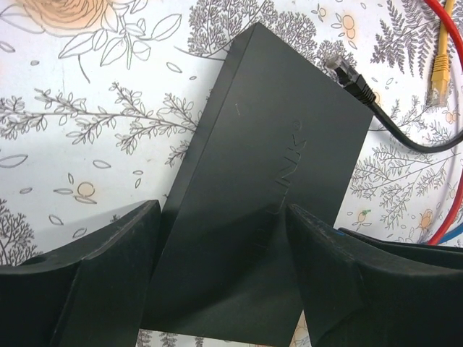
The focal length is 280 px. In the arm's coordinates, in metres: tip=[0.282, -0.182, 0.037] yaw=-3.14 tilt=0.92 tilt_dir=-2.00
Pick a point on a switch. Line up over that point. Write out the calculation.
Switch: pixel (268, 187)
Going straight down, the gripper lands at: (223, 210)
Error right in the image ≈ 0.023 m
Error up in the image ≈ 0.012 m
Image right, in the arm's axes = (cos(yaw), sin(yaw)) = (cos(-3.14), sin(-3.14)) = (-1.000, -0.002)
Image up, in the arm's axes = (-sin(yaw), cos(yaw)) = (0.002, -1.000)
Move = error right × image right + error up × image up = 0.023 × (-1.000, -0.002) + 0.012 × (0.002, -1.000) = (-0.023, -0.012) m
Goal = tip + move = (0.282, -0.182) + (-0.023, -0.012) = (0.259, -0.194) m
Length of the move = √((-0.023)² + (-0.012)²) = 0.026 m
Lined up to begin with (within 0.02 m)? 0.026 ≥ 0.02, so no
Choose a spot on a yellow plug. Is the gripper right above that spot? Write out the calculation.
Yellow plug: pixel (438, 71)
Going straight down, the gripper lands at: (223, 210)
Error right in the image ≈ 0.207 m
Error up in the image ≈ 0.102 m
Image right, in the arm's axes = (cos(yaw), sin(yaw)) = (cos(-3.14), sin(-3.14)) = (-1.000, -0.002)
Image up, in the arm's axes = (-sin(yaw), cos(yaw)) = (0.002, -1.000)
Move = error right × image right + error up × image up = 0.207 × (-1.000, -0.002) + 0.102 × (0.002, -1.000) = (-0.207, -0.102) m
Goal = tip + move = (0.282, -0.182) + (-0.207, -0.102) = (0.075, -0.284) m
Length of the move = √((-0.207)² + (-0.102)²) = 0.231 m
Lined up (within 0.02 m)? 0.231 ≥ 0.02, so no
